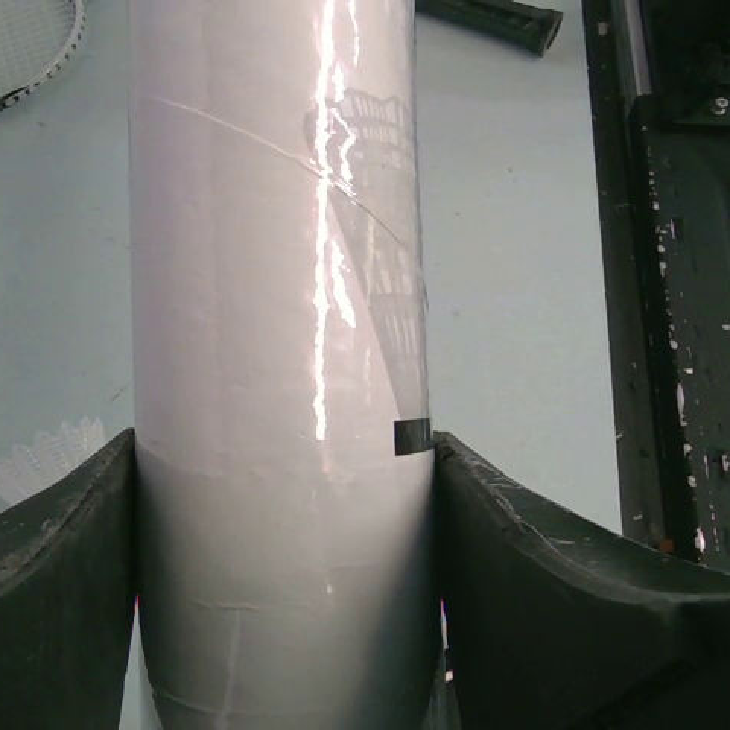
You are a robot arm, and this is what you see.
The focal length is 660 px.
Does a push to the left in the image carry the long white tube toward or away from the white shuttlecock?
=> Toward
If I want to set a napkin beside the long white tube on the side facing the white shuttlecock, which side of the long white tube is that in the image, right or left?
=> Left
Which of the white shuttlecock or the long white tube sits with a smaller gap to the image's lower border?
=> The white shuttlecock
